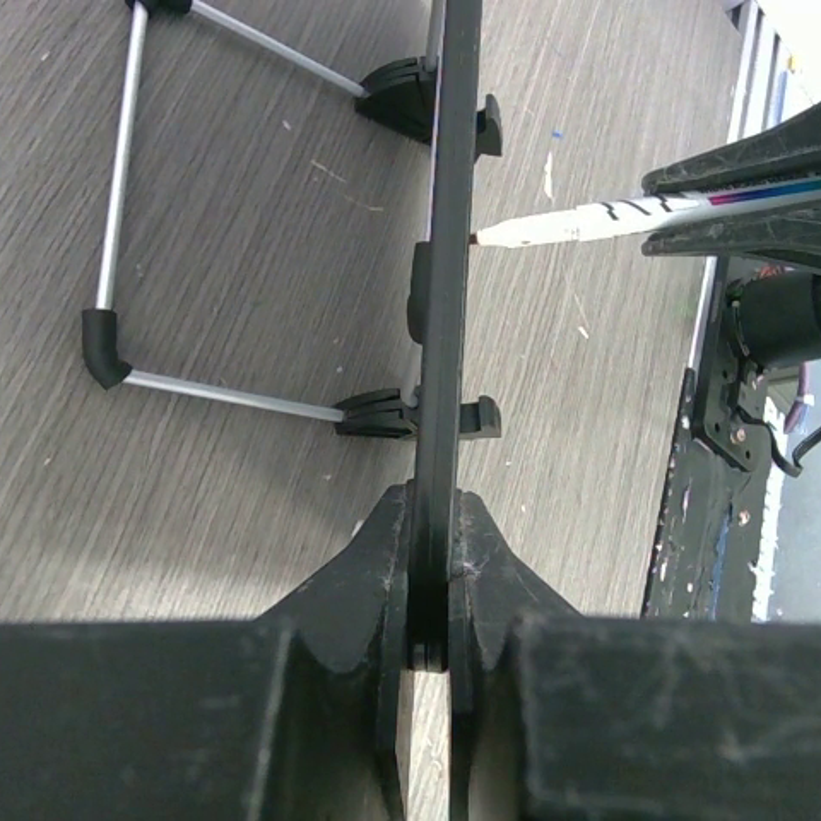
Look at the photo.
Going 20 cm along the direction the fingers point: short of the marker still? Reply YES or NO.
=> NO
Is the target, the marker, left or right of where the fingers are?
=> Right
